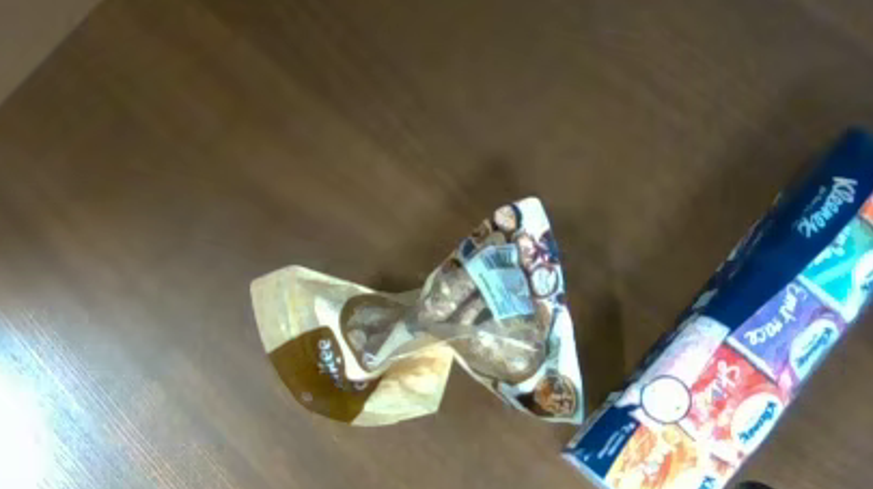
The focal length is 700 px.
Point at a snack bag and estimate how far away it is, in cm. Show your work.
Position in the image: (367, 345)
Edges: (274, 365), (565, 307)
Size in pixels = sqrt((565 - 274)**2 + (365 - 307)**2) = 297 px
Physical size ~ 18.7 cm
Depth = focal length * physical size / size in pixels = 700 * 18.7 / 297 = 44.1 cm
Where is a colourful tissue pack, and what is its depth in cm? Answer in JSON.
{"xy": [662, 444], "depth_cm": 39.7}
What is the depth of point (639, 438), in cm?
40.0
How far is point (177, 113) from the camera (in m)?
0.55
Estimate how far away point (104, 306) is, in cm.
52.2
